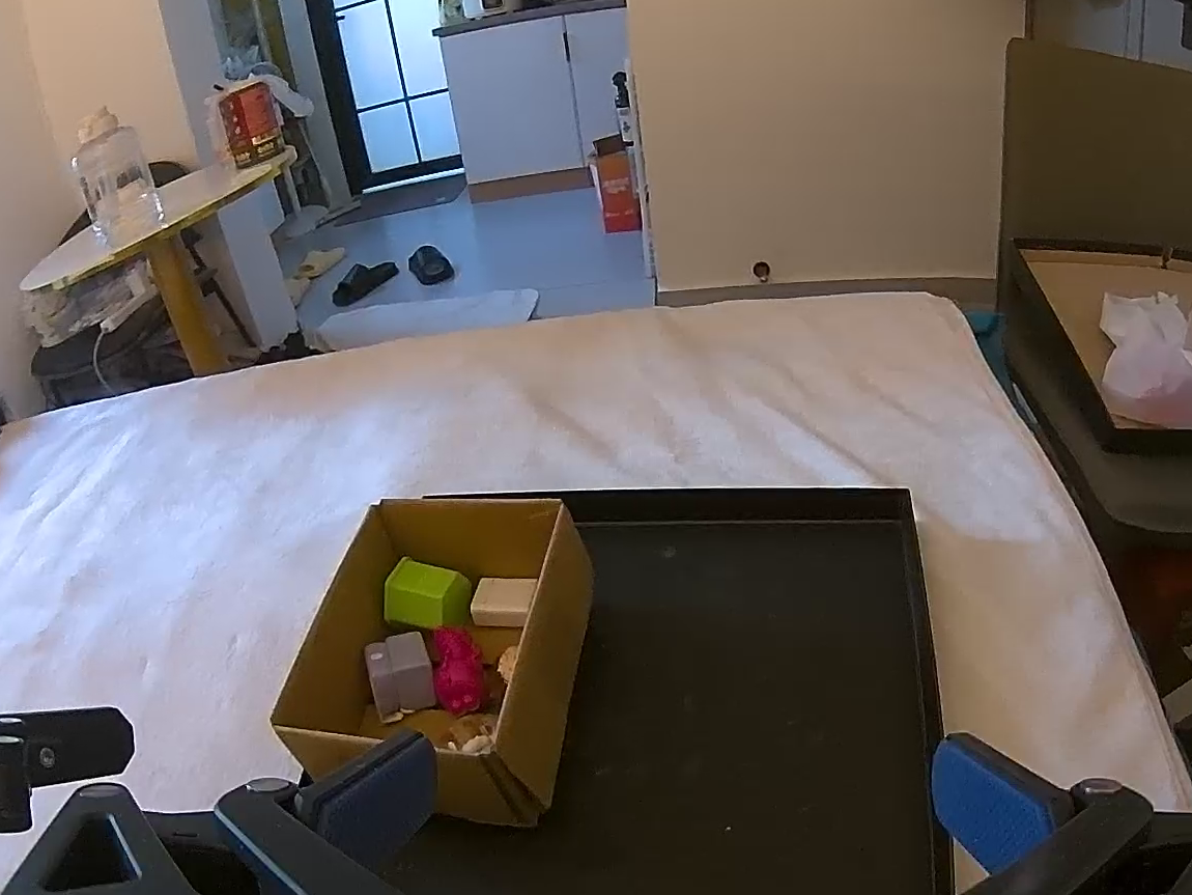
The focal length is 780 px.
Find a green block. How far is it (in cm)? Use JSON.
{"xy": [424, 590], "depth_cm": 51.1}
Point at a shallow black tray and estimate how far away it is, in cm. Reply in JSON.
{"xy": [753, 686], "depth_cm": 49.9}
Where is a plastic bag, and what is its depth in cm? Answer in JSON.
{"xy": [1148, 354], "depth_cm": 65.3}
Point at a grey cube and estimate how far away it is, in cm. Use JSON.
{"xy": [399, 674], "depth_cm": 47.1}
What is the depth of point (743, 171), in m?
1.605
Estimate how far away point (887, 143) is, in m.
1.546
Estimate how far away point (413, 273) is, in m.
2.227
